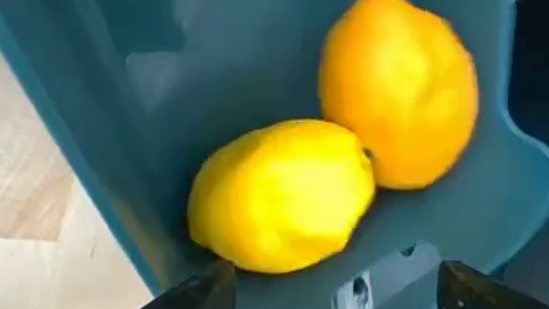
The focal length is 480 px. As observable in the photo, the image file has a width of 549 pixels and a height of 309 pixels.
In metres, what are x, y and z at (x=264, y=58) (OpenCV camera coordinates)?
(-0.004, -0.036, 0.183)

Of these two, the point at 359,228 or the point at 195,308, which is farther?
the point at 359,228

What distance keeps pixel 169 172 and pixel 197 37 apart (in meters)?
0.049

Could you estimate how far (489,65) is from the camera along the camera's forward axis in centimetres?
17.4

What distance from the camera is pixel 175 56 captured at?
0.167m

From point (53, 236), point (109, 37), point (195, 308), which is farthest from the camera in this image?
point (53, 236)

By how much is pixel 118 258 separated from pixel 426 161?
0.126m

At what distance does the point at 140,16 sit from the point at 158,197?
6.0 centimetres

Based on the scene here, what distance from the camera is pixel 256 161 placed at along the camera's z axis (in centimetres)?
15.0

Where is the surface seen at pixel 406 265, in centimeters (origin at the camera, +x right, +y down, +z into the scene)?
(5.1, 4.3, 17.9)

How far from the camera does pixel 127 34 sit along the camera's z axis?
0.516 ft

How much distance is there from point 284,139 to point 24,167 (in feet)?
0.285

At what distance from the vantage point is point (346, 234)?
0.160 metres

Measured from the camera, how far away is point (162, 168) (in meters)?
0.176

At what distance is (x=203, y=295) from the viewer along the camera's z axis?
8.3 cm

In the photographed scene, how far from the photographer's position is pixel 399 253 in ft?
0.600

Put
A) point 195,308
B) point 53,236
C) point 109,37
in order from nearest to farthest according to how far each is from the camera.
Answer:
point 195,308, point 109,37, point 53,236

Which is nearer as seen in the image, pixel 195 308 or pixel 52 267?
pixel 195 308

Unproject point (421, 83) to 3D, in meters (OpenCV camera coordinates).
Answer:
(0.049, -0.023, 0.158)

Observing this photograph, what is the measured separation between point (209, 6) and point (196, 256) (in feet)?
0.282

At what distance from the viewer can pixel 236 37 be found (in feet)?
0.576

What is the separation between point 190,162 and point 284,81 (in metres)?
0.048
